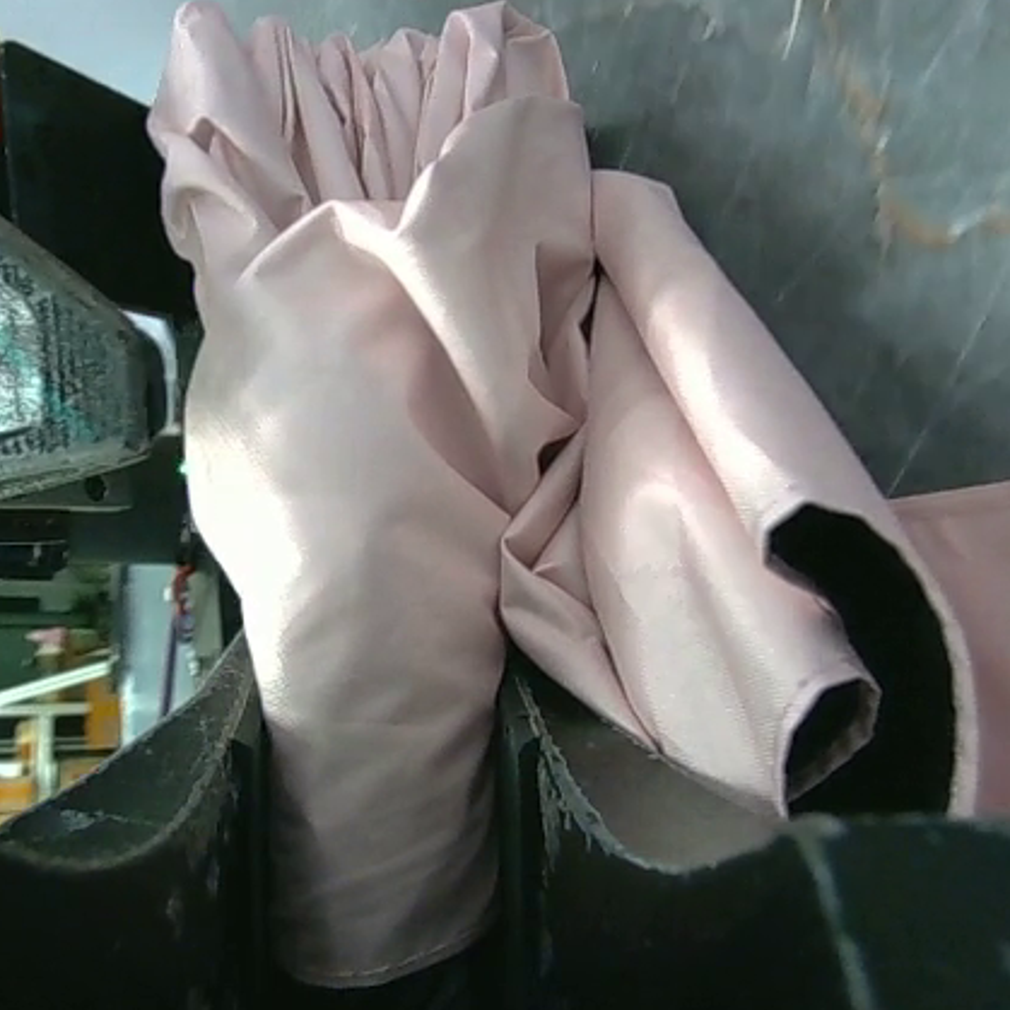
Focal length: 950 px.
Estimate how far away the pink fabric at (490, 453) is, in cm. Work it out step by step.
Physical size ~ 6.9 cm
Edges: (196, 510), (809, 393)
Size in pixels = sqrt((809 - 196)**2 + (510 - 393)**2) = 624 px
Depth = focal length * physical size / size in pixels = 950 * 6.9 / 624 = 10.5 cm
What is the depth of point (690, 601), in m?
0.095
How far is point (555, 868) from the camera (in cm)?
9.1
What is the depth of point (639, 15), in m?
0.136
